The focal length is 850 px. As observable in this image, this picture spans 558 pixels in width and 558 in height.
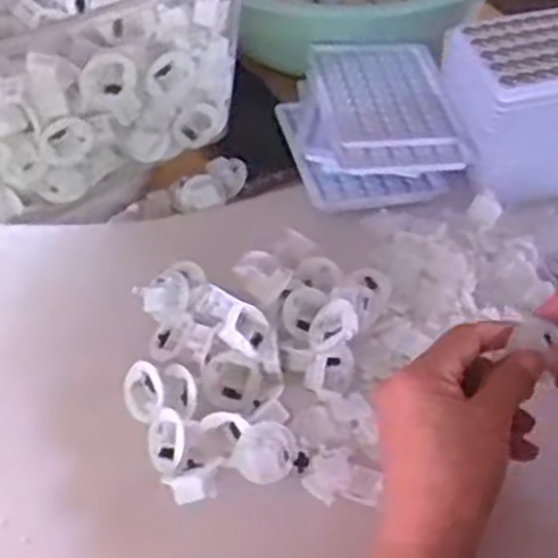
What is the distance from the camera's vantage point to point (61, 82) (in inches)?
19.48

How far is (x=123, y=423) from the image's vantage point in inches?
18.67

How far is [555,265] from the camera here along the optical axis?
541mm

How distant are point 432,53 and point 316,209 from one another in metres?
0.178

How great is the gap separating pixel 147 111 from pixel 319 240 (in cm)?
13.6

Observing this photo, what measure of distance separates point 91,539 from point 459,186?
1.075 feet

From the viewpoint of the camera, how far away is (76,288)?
524 mm

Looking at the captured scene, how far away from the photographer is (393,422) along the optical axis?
400mm

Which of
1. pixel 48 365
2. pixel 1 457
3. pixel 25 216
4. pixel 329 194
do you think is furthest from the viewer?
pixel 329 194

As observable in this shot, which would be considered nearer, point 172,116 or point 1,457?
point 1,457

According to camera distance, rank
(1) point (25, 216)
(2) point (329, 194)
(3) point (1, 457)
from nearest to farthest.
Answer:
(3) point (1, 457), (1) point (25, 216), (2) point (329, 194)

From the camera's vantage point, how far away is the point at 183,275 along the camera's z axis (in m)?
0.526

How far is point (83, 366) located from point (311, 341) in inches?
5.19

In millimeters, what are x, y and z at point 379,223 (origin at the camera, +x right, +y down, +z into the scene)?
(69, -38, 582)

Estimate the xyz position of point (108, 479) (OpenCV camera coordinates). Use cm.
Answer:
(-8.9, 10.5, 45.3)

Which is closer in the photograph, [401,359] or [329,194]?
[401,359]

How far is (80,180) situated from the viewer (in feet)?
1.804

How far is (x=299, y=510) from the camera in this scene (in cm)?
44.1

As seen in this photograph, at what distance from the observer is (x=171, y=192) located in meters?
0.615

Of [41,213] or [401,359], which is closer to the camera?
[401,359]

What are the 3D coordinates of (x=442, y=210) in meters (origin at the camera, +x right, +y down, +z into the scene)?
(0.112, -0.047, 0.582)

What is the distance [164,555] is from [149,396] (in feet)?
0.279

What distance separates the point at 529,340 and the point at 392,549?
0.446ft
